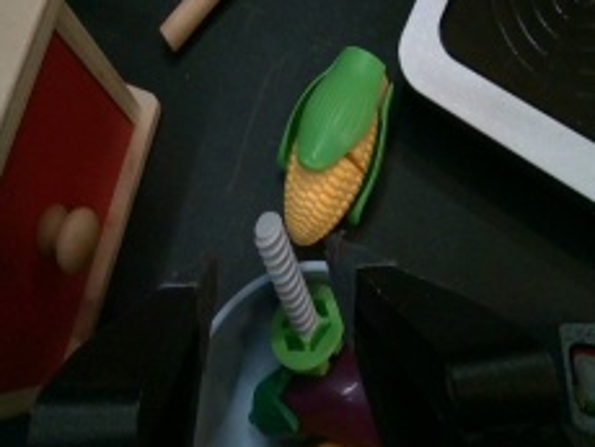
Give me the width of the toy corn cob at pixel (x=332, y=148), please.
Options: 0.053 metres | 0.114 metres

0.053 metres

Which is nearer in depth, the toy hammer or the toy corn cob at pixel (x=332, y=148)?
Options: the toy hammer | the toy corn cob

the toy corn cob

